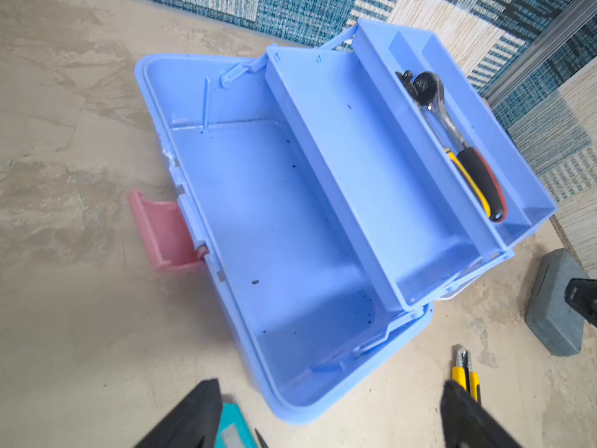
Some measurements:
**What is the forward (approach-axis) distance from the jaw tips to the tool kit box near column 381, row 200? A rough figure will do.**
7 in.

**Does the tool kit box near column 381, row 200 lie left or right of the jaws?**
Right.

